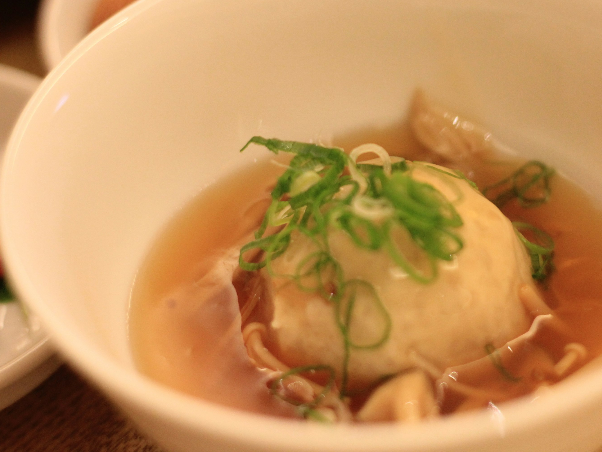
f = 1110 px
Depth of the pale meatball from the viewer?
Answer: 190 mm
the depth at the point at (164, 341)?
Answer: 206 mm
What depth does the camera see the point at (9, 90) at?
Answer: 277 mm
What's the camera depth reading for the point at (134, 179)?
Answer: 214 mm
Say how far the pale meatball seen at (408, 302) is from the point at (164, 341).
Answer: 49 mm
